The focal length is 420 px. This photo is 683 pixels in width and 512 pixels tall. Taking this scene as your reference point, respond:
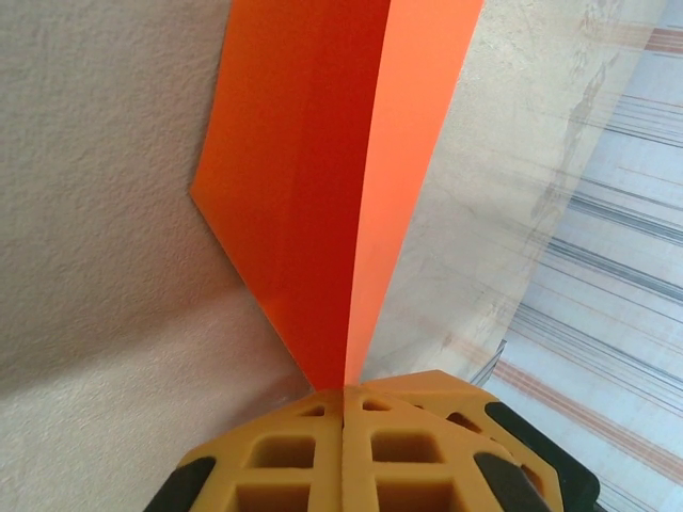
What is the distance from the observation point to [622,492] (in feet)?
2.035

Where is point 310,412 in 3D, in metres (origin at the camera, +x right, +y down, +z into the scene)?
(-0.005, 0.031, 0.080)

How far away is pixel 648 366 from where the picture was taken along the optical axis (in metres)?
0.583

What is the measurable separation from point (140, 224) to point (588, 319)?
0.687 meters

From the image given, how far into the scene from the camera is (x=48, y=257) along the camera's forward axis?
7.1 centimetres

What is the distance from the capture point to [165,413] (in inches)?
4.38

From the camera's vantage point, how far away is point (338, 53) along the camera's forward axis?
2.73 inches

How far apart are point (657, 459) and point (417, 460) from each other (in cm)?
72.9

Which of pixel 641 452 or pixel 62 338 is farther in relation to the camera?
pixel 641 452

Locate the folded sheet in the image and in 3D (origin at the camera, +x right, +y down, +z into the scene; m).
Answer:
(300, 192), at (-0.007, -0.011, 0.079)

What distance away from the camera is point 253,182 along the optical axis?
3.18 inches

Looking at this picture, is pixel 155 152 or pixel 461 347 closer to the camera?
pixel 155 152

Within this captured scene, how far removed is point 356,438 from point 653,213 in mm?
652

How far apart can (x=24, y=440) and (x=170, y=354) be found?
0.032 m

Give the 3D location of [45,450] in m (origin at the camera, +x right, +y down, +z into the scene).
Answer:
(-0.062, 0.042, 0.087)

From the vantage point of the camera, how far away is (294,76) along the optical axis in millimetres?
73

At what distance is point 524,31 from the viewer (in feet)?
0.626

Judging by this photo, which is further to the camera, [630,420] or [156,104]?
[630,420]
